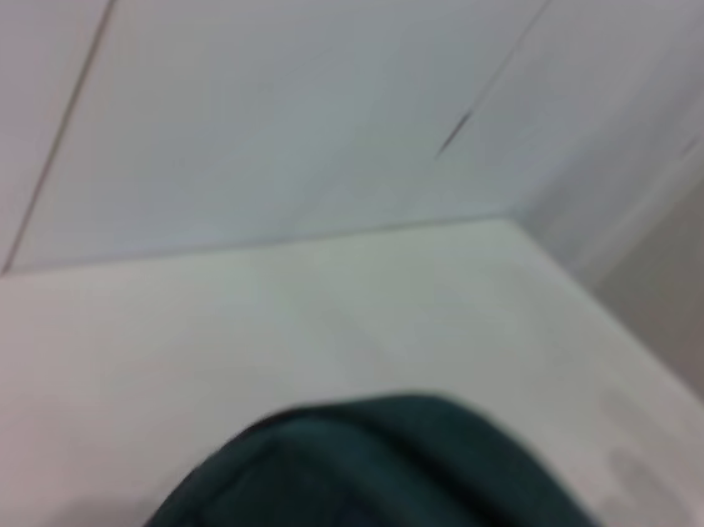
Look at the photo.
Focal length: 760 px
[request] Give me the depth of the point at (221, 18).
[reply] Looking through the camera, the point at (221, 18) is about 0.412 metres away.
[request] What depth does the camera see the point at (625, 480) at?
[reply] Relative to the camera, the point at (625, 480) sits at a depth of 0.654 metres.
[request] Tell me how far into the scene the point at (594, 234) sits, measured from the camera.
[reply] In camera coordinates, the point at (594, 234) has a depth of 1.304 metres.
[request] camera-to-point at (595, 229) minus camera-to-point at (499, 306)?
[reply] The distance from the camera to the point at (595, 229) exceeds that to the point at (499, 306) by 0.522 metres.
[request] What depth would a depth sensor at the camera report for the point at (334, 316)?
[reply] The point at (334, 316) appears at a camera distance of 0.603 metres.
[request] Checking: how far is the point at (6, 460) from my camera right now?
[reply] From the viewpoint of this photo, the point at (6, 460) is 0.371 metres away.
